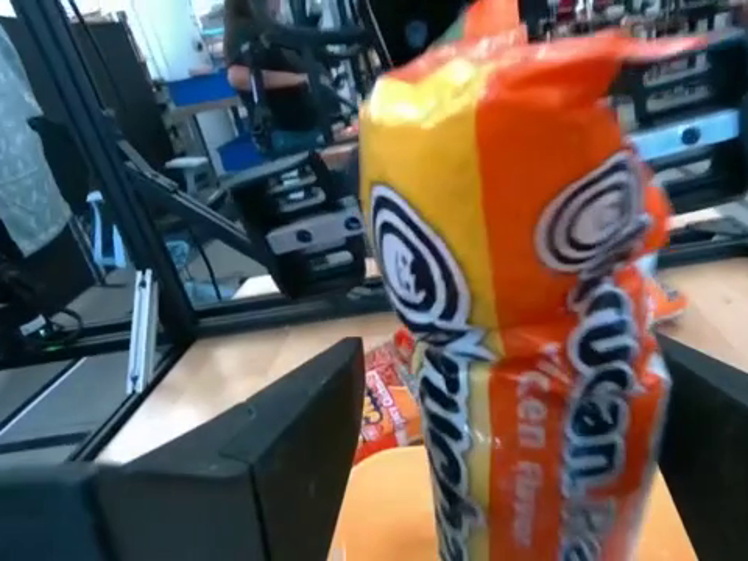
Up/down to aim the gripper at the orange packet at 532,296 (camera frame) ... Up
